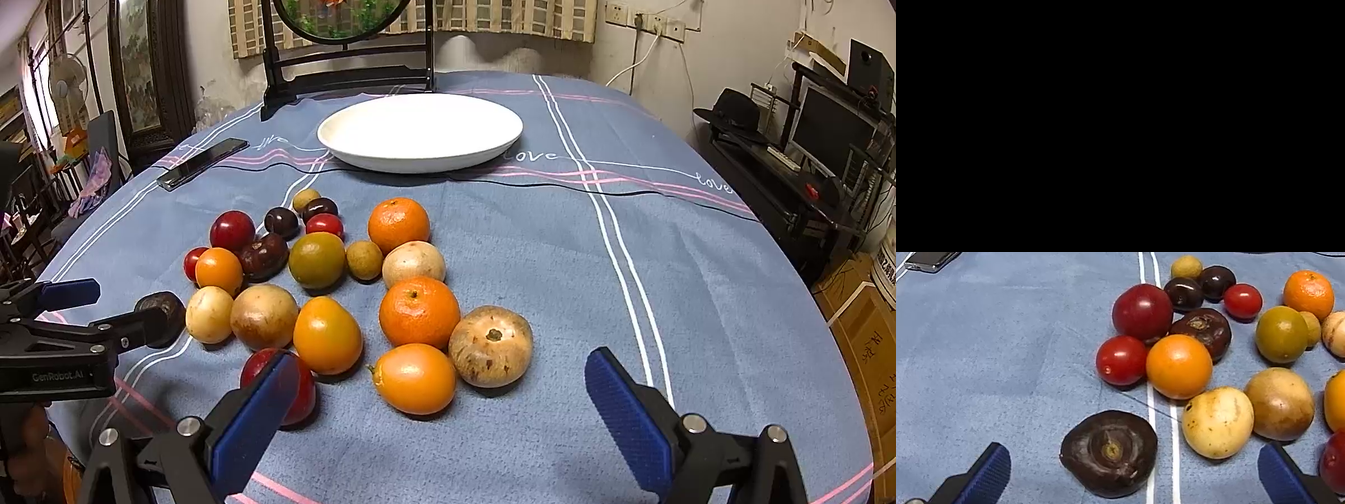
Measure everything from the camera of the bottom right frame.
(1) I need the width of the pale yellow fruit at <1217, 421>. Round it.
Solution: 4 centimeters
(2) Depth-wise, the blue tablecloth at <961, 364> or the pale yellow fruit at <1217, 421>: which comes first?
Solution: the pale yellow fruit
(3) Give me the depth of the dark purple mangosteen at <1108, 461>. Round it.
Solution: 14 centimeters
